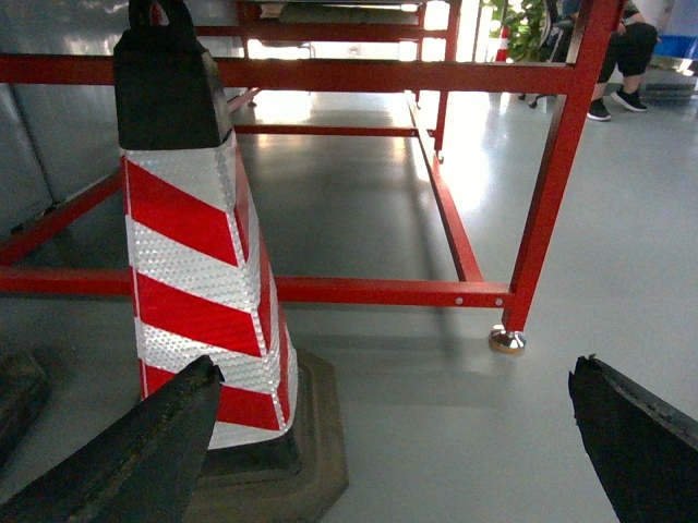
distance from camera to the spot at [140, 412] (millimetres): 78
Euclidean distance the spot at [178, 219] to the spot at [338, 400] (millimetres): 478
camera distance the spot at [422, 245] minus the spot at [20, 451] (millimetres): 605
distance between the spot at [422, 245] and the spot at [20, 451] (millimetres): 1030
sensor-to-spot at [178, 219] distance (millimetres): 474
the spot at [187, 77] range from camera (millimetres): 425
estimated depth of the spot at [216, 320] (millimetres): 530
distance camera to the spot at [338, 400] (millimetres): 812
